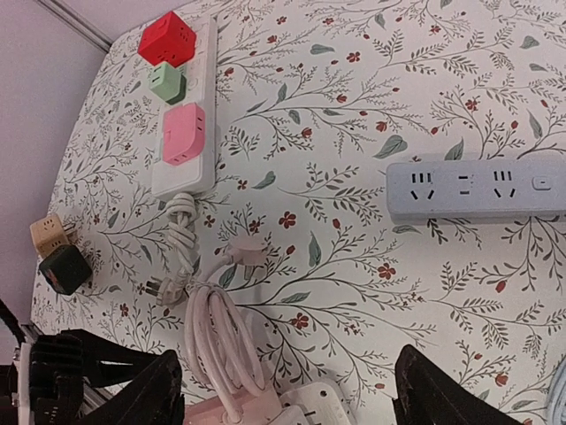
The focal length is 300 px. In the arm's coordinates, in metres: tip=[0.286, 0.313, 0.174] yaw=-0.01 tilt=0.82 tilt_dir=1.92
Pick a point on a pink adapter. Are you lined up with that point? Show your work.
Pink adapter: pixel (183, 121)
Spot straight below the gripper: (355, 328)
Gap right in the image ≈ -0.160 m
Gap up in the image ≈ 0.216 m
Image right, in the arm's axes = (cos(yaw), sin(yaw)) = (cos(-0.01), sin(-0.01)) = (1.000, -0.010)
Image up, in the arm's axes = (-sin(yaw), cos(yaw)) = (0.010, 1.000)
Move = gap right × image right + gap up × image up = -0.160 × (1.000, -0.010) + 0.216 × (0.010, 1.000) = (-0.158, 0.218) m
Goal = tip + move = (0.286, 0.313) + (-0.158, 0.218) = (0.128, 0.531) m
Length of the move = √((-0.158)² + 0.218²) = 0.269 m
Lined up (within 0.02 m)? 0.269 ≥ 0.02, so no
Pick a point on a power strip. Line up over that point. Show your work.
Power strip: pixel (193, 176)
Spot straight below the gripper: (355, 328)
Gap right in the image ≈ -0.154 m
Gap up in the image ≈ 0.156 m
Image right, in the arm's axes = (cos(yaw), sin(yaw)) = (cos(-0.01), sin(-0.01)) = (1.000, -0.010)
Image up, in the arm's axes = (-sin(yaw), cos(yaw)) = (0.010, 1.000)
Move = gap right × image right + gap up × image up = -0.154 × (1.000, -0.010) + 0.156 × (0.010, 1.000) = (-0.152, 0.158) m
Goal = tip + move = (0.286, 0.313) + (-0.152, 0.158) = (0.134, 0.471) m
Length of the move = √((-0.152)² + 0.158²) = 0.219 m
Lined up already (within 0.02 m)? 0.219 ≥ 0.02, so no
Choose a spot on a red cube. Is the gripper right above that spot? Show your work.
Red cube: pixel (168, 40)
Spot straight below the gripper: (355, 328)
Gap right in the image ≈ -0.189 m
Gap up in the image ≈ 0.345 m
Image right, in the arm's axes = (cos(yaw), sin(yaw)) = (cos(-0.01), sin(-0.01)) = (1.000, -0.010)
Image up, in the arm's axes = (-sin(yaw), cos(yaw)) = (0.010, 1.000)
Move = gap right × image right + gap up × image up = -0.189 × (1.000, -0.010) + 0.345 × (0.010, 1.000) = (-0.186, 0.347) m
Goal = tip + move = (0.286, 0.313) + (-0.186, 0.347) = (0.100, 0.660) m
Length of the move = √((-0.186)² + 0.347²) = 0.394 m
Lined up (within 0.02 m)? 0.394 ≥ 0.02, so no
